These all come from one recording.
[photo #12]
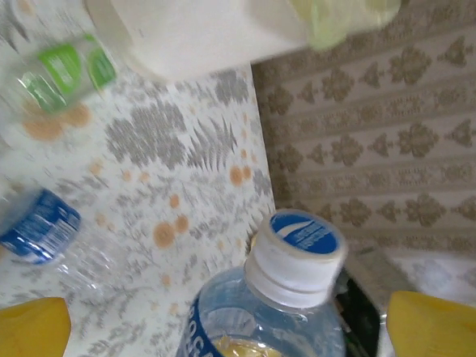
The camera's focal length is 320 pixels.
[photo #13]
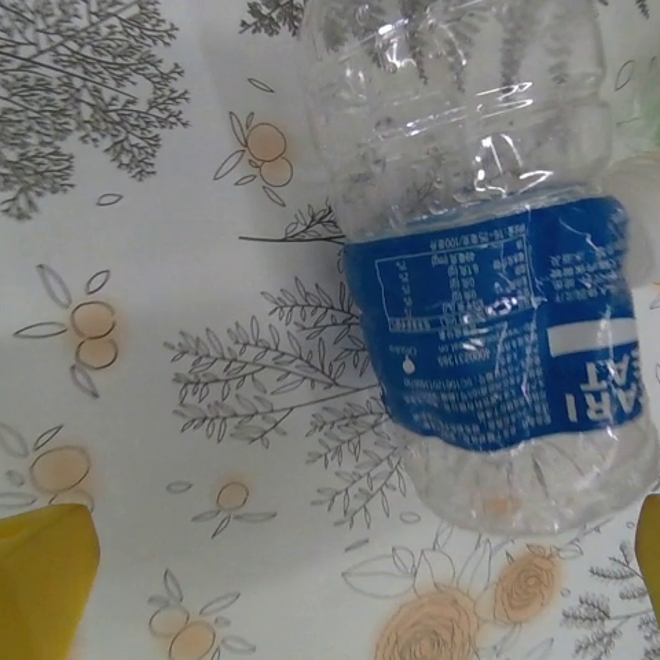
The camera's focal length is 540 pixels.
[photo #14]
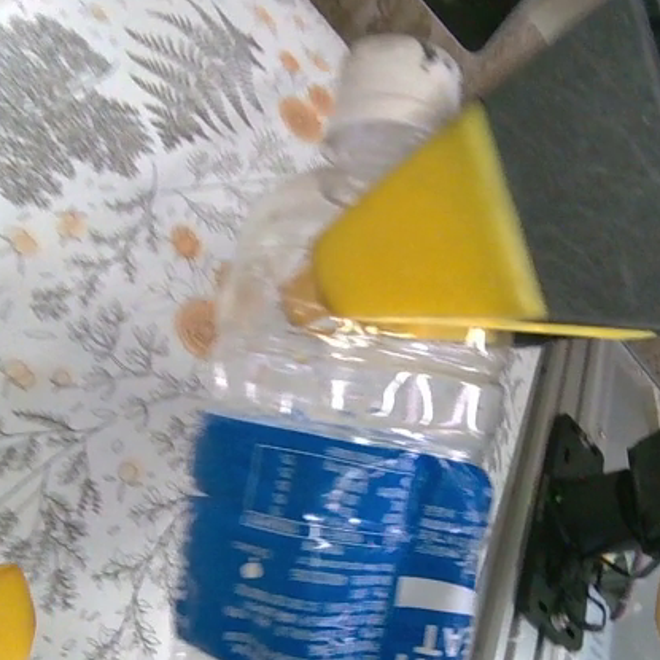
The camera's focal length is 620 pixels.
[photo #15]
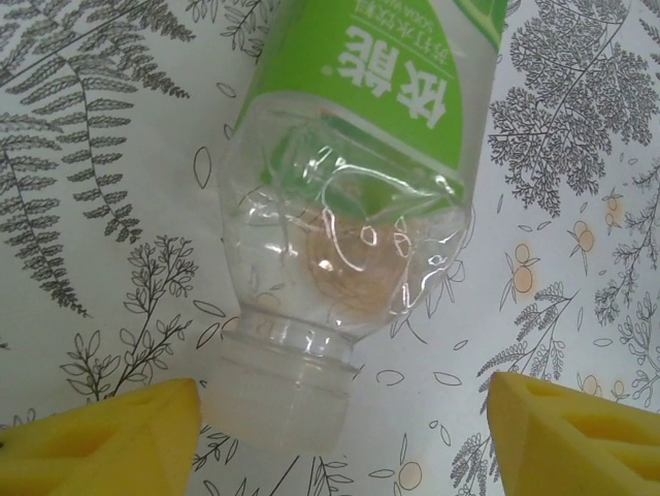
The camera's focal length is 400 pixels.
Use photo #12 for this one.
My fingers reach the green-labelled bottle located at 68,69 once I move 15.3 cm left, 4.8 cm up and 26.5 cm forward.
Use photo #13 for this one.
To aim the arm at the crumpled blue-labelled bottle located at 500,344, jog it 2.7 cm right and 2.3 cm up.
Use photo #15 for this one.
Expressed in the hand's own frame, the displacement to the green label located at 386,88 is 0.9 cm right, 6.6 cm up and 1.7 cm forward.
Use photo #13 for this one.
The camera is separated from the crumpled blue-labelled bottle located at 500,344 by 10.6 cm.
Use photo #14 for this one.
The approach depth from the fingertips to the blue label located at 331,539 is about 1.8 cm.
